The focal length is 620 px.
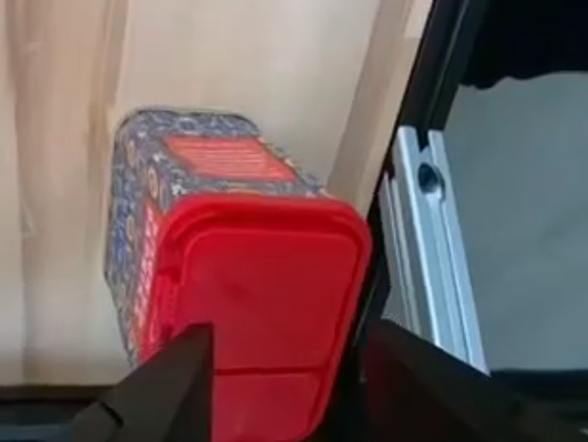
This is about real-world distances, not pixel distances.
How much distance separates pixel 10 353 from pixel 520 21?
823 mm

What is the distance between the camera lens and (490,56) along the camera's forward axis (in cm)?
93.2

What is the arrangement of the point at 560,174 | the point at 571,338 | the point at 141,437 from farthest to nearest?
the point at 571,338, the point at 560,174, the point at 141,437

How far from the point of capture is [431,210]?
21.9 cm

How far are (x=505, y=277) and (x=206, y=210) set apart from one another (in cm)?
146.1

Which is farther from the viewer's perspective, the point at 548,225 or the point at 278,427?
the point at 548,225

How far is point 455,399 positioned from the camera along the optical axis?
7.7cm

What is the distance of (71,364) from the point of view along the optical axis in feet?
0.697

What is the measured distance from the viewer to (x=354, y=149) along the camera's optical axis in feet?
0.720

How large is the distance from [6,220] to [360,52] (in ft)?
0.410

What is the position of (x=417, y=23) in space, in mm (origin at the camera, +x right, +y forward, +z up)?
(40, 209, 65)

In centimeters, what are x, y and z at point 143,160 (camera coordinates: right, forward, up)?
(-3.9, 15.6, 1.5)

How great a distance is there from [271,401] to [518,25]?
2.740 ft

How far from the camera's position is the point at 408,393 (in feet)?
0.286

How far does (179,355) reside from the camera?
88mm

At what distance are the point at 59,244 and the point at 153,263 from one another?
0.268 feet

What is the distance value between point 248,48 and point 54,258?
0.091 metres

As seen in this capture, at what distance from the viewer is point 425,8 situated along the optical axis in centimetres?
20.8

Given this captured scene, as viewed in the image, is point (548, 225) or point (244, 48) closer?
point (244, 48)

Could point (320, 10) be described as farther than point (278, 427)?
Yes

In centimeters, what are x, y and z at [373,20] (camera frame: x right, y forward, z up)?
(2.5, 20.3, 6.4)

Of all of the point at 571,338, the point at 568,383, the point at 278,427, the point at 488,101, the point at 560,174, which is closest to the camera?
the point at 278,427

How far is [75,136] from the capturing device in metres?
0.181
